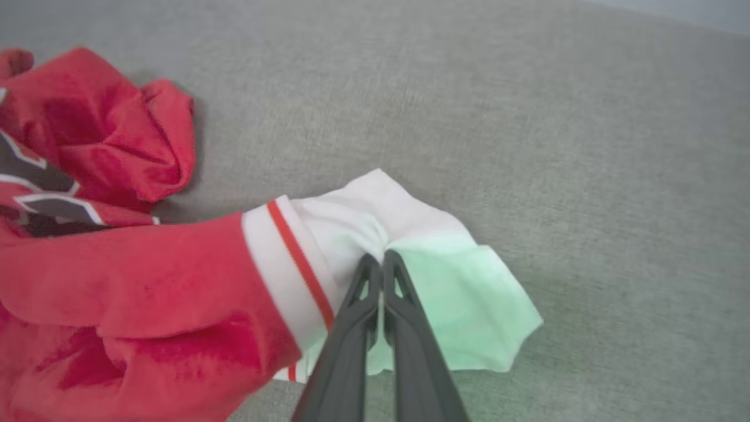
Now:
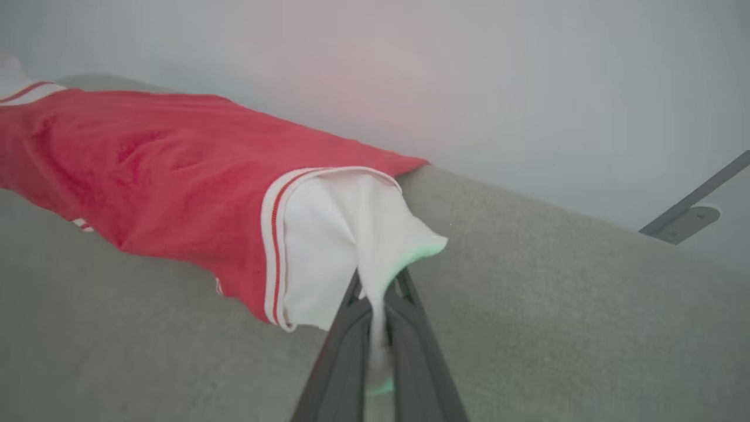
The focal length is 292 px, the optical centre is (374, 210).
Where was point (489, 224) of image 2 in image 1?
[596, 35]
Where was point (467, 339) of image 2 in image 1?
[600, 172]
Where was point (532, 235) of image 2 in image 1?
[653, 43]
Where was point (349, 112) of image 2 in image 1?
out of view
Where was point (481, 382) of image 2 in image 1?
[625, 218]
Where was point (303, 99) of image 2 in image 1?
out of view
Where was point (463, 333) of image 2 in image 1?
[592, 165]
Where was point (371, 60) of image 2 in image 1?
out of view
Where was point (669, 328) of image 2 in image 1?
out of view
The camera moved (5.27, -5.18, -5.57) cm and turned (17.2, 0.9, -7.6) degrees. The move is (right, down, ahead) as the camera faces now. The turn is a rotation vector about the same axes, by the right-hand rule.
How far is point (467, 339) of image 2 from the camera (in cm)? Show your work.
Match in image 1: (600, 172)
Lens distortion: small
Without the rotation = (600, 172) rotated by (-17.2, -0.9, 7.6) degrees = (595, 291)
Disparity in x = 595 - 467 = 128 px
Pixels from centre = 595 - 374 = 221 px
Depth = (focal length * move right - pixels from centre * move ahead) / disparity = (292 * 5.27 - 221 * (-5.57)) / 128 = (1538.84 - (-1230.97)) / 128 = 2769.81 / 128 = 21.6 cm
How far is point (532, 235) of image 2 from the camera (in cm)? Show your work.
Match in image 1: (653, 43)
Lens distortion: too large to triangulate
Estimated depth ≈ 27.5 cm
